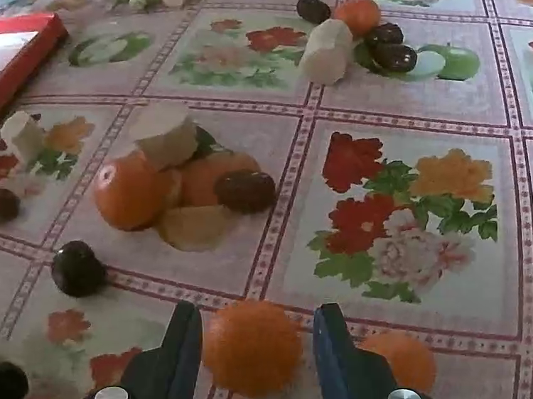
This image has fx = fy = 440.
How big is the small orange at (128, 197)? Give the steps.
Real span: about 3.7 cm
Edge pixels: (114, 226), (148, 161)
Span in pixels = sqrt((148 - 114)^2 + (226 - 161)^2) = 73 px
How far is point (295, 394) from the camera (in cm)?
15.8
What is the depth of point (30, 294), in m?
0.205
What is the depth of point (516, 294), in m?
0.159
